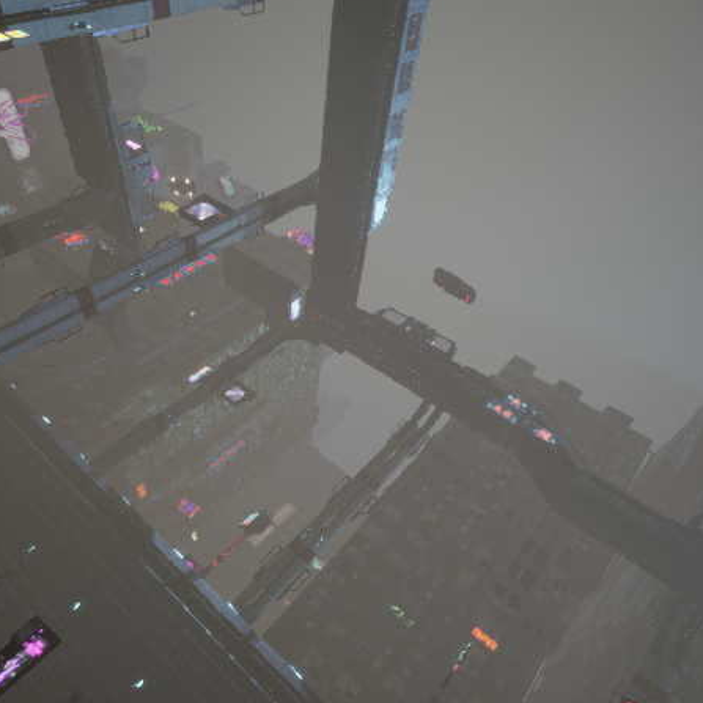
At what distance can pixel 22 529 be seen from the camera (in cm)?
3242

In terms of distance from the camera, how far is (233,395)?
49.5 meters

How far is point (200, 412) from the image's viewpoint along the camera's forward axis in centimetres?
6951

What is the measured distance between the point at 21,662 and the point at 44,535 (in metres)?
17.8

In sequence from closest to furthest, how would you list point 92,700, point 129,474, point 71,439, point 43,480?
1. point 92,700
2. point 43,480
3. point 71,439
4. point 129,474

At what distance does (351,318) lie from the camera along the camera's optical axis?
51272 mm

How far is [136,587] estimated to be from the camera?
100 ft

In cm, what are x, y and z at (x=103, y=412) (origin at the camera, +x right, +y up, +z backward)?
(-2836, -702, -5402)

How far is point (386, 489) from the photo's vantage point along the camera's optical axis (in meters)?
55.4

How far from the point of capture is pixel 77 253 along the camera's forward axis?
71.2 meters

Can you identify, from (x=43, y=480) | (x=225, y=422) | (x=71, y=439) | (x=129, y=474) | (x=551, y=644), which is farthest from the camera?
(x=225, y=422)

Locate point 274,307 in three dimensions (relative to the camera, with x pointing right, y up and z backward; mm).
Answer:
(-9115, 4867, -58225)

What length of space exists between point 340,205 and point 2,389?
112 ft

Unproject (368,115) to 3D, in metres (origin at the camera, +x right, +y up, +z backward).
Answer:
(0.99, 17.09, -39.39)

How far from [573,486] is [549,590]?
12.9 m

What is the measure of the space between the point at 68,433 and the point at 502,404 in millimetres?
44143

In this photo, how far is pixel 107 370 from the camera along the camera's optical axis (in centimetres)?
5673

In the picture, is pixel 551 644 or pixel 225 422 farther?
pixel 225 422

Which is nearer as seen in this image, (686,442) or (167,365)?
(167,365)

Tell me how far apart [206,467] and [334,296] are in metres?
39.2

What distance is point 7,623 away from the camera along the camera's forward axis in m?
27.8

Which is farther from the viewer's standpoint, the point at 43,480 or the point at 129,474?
the point at 129,474

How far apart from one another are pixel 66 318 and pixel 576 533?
50.0 metres
